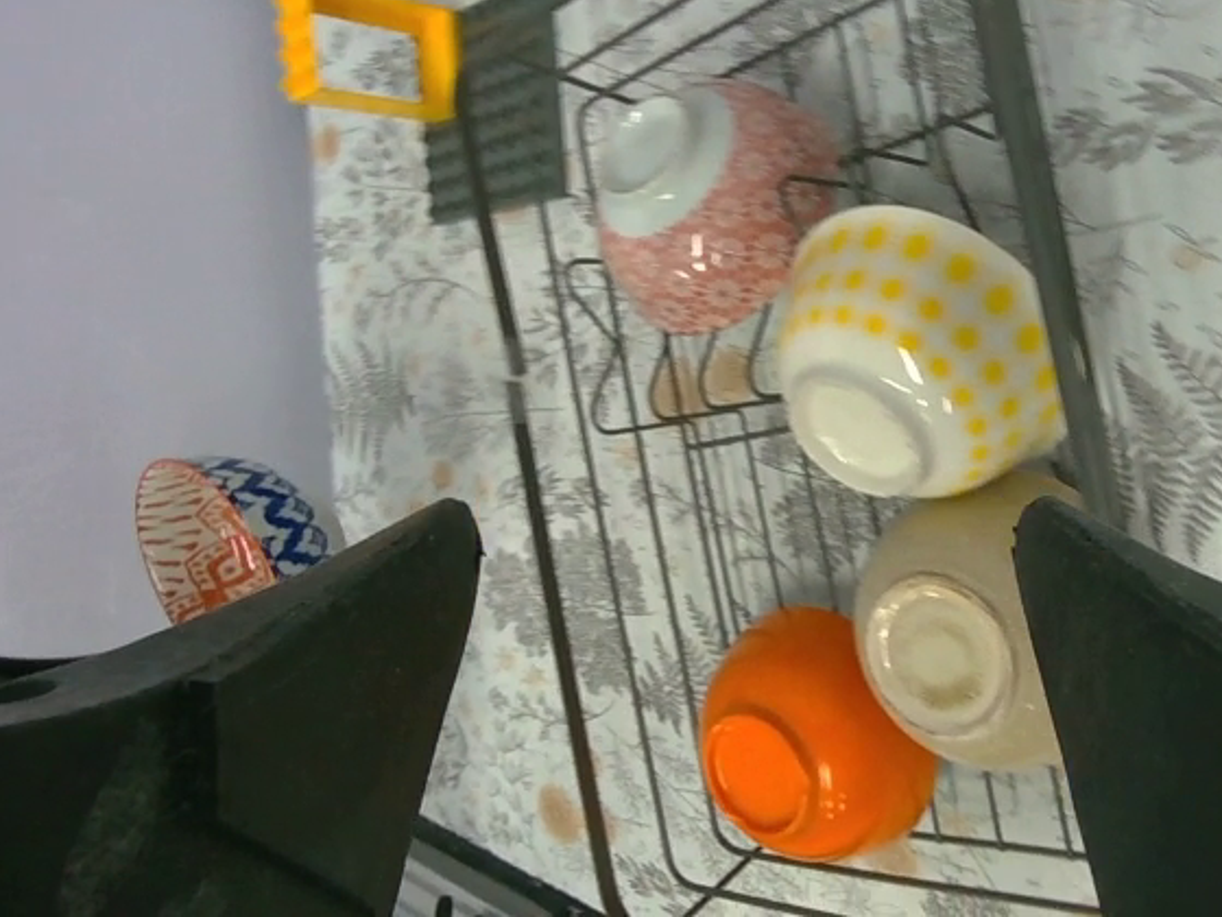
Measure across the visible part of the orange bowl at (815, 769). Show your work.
Physical size ≈ 10.2 cm
Edges: (738, 642), (869, 850)
Size in pixels = sqrt((869 - 738)^2 + (850 - 642)^2) = 246 px
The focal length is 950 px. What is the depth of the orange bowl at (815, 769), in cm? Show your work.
Depth = focal length * physical size / size in pixels = 950 * 10.2 / 246 = 39.4 cm
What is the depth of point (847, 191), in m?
0.39
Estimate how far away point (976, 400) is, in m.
0.31
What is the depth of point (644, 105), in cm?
38.5
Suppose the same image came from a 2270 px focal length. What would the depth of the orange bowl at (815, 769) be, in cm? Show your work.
Depth = focal length * physical size / size in pixels = 2270 * 10.2 / 246 = 94.1 cm
